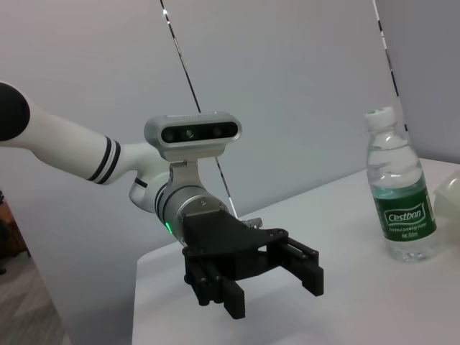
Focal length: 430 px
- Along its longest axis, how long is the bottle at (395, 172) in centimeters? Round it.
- 18 centimeters.
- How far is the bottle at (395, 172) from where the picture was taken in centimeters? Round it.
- 48 centimeters.
